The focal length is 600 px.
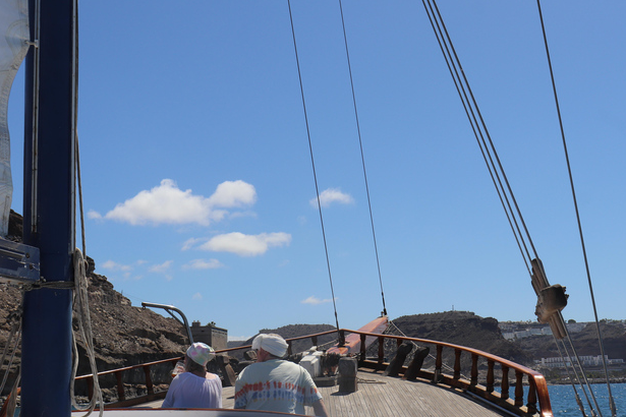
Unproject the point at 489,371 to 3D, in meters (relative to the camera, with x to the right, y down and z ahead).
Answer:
(2.29, 2.13, 7.67)

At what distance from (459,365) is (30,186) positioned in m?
7.85

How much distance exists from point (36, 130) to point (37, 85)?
22 centimetres

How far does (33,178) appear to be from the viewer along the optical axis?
287 cm

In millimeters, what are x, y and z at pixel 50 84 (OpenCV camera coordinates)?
(-1290, -606, 2964)

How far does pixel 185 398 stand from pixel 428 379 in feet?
20.5

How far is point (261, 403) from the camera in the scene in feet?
13.4

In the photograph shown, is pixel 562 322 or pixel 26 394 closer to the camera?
pixel 26 394

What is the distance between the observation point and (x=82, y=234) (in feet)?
10.0

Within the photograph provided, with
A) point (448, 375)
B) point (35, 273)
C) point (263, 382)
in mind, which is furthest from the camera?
point (448, 375)

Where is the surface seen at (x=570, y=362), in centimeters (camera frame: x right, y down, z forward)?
(196, 117, 448)

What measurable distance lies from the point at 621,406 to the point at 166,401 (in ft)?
265

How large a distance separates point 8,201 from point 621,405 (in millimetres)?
85958

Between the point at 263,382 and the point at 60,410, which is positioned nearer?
the point at 60,410

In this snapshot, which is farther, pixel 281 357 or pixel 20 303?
pixel 281 357

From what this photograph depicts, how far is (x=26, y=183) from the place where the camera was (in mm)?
2880

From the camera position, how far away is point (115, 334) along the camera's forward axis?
216 ft

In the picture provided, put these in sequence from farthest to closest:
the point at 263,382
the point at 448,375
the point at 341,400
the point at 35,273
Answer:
the point at 448,375 > the point at 341,400 > the point at 263,382 > the point at 35,273

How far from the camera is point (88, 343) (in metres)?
2.83

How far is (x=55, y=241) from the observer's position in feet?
9.27

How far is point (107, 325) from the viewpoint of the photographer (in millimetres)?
67094

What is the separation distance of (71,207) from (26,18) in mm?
893

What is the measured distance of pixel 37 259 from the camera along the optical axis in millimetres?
2696
